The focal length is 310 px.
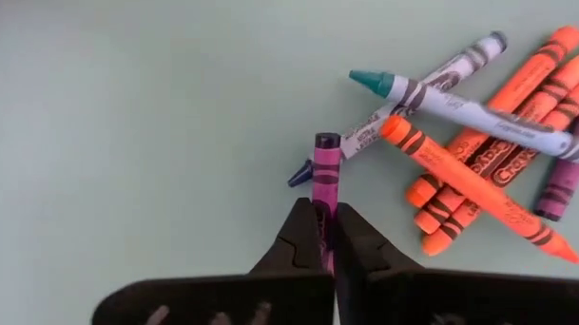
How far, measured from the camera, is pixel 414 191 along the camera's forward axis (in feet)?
0.393

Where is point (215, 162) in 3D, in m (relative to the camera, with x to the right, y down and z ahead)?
(-0.029, 0.000, 0.122)

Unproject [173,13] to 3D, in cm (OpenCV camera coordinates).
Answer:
(-4.3, -5.5, 11.4)

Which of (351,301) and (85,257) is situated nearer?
(351,301)

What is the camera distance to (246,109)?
0.120m

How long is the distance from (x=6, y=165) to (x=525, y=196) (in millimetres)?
207

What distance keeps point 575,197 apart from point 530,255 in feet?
0.100

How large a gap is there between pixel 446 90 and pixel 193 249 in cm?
11.7

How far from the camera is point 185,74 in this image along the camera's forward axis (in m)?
0.117

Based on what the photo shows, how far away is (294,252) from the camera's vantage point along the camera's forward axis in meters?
0.069

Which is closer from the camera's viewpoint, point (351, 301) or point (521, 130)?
point (351, 301)

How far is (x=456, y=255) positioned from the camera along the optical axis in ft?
0.426

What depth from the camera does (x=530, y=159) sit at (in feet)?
0.382

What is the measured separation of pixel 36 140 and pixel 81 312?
7.2cm

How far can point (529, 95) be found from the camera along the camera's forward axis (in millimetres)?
117

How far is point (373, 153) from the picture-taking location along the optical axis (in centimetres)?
12.0
